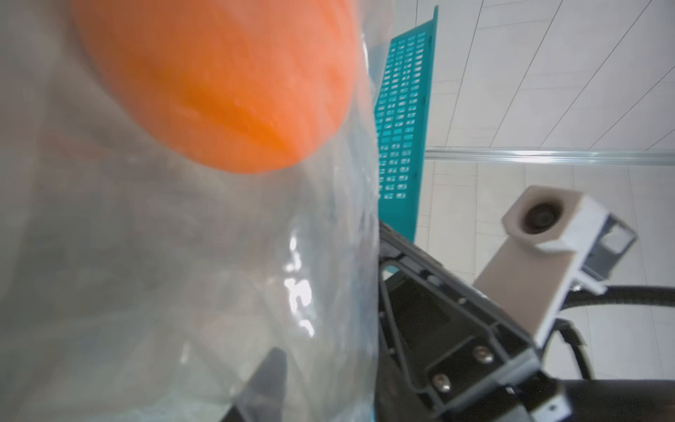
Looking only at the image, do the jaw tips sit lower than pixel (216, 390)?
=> No.
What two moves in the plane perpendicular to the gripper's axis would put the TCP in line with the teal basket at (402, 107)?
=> Go 0.094m to the right and 0.074m up.
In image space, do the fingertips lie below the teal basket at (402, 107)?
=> Yes.
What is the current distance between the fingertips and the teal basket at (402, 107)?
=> I'd put it at 0.289m.
